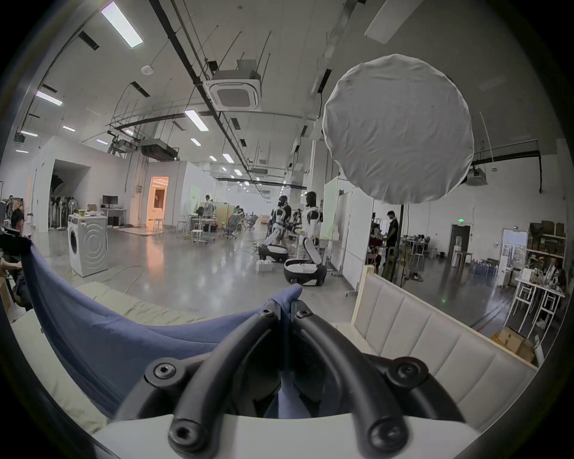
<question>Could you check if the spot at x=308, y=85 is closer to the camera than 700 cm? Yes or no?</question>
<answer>yes</answer>
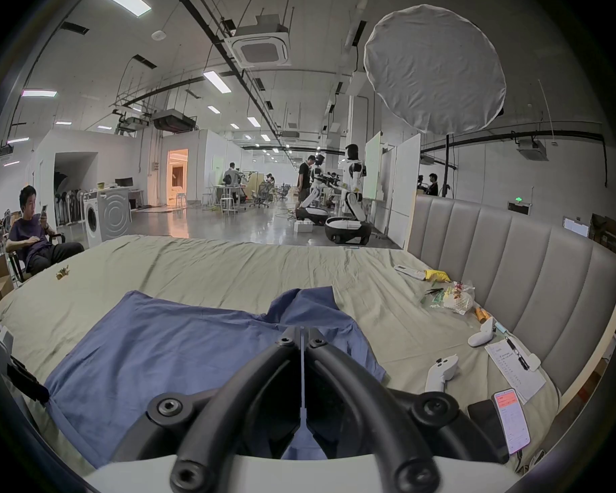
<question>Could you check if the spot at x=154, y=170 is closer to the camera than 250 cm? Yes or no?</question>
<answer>no</answer>
